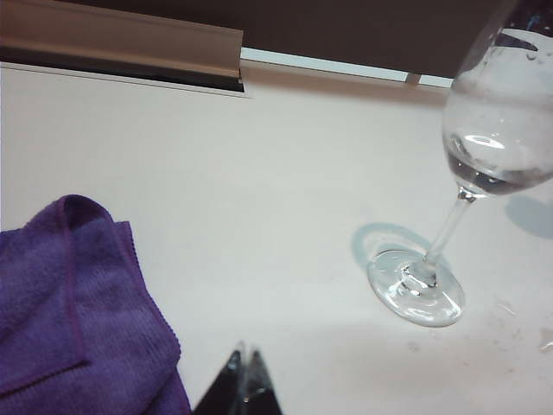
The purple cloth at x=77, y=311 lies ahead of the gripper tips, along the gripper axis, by 9cm.
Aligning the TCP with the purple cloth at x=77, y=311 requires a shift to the left.
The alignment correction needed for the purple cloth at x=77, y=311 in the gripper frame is 10cm left and 7cm down.
